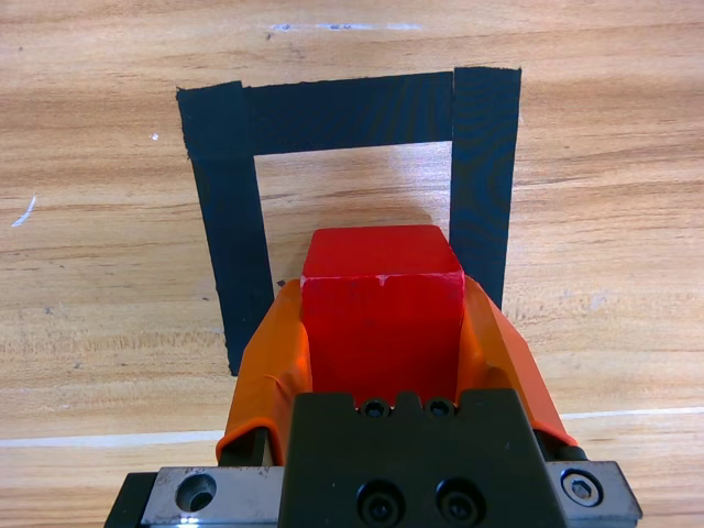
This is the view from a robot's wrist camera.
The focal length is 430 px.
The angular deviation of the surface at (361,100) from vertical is 90°.
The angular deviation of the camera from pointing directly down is 22°.
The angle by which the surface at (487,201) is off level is 0°.
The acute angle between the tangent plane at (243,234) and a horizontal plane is 0°.
